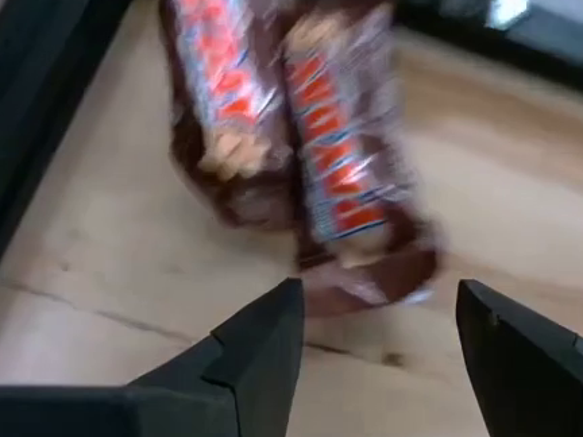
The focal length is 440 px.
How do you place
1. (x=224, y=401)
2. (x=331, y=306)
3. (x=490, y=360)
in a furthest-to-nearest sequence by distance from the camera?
(x=331, y=306)
(x=490, y=360)
(x=224, y=401)

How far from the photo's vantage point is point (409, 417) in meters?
0.13

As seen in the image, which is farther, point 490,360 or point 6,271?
point 6,271

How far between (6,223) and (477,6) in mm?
156

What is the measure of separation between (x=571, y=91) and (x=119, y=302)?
0.18 meters

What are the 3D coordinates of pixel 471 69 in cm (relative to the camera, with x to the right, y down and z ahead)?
(6.8, -5.7, 15.9)

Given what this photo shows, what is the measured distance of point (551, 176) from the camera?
15.0 cm

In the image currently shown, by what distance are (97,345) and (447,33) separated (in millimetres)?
152

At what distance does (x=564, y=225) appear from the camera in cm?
14.6

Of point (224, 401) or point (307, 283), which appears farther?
point (307, 283)

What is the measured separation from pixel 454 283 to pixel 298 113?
0.241 ft

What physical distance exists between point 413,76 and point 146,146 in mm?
95

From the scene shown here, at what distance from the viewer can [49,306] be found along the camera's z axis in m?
0.13

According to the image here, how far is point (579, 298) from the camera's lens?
139mm

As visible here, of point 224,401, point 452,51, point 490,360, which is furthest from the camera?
point 452,51

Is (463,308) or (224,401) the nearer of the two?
(224,401)

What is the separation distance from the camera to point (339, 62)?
0.426 feet

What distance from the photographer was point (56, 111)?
0.14 metres

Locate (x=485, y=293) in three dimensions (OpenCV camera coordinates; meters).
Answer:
(0.042, 0.016, 0.091)

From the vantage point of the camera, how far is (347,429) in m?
0.12

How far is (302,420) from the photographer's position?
0.12m

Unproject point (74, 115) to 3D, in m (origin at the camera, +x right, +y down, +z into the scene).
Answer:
(-0.067, -0.032, 0.145)

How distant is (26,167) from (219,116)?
5.8 cm
